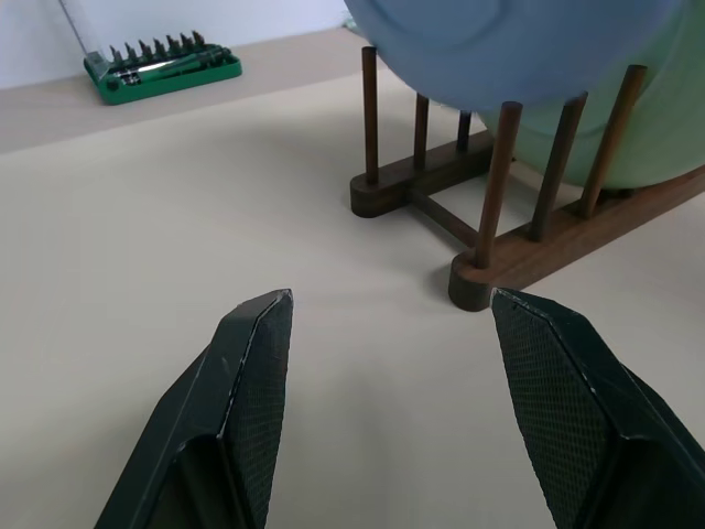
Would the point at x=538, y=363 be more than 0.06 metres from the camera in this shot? yes
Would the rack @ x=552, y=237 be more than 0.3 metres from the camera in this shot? no
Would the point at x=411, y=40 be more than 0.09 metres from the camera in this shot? yes
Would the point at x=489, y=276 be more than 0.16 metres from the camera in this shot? yes
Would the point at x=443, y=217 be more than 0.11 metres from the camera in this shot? yes
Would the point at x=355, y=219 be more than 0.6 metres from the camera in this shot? no
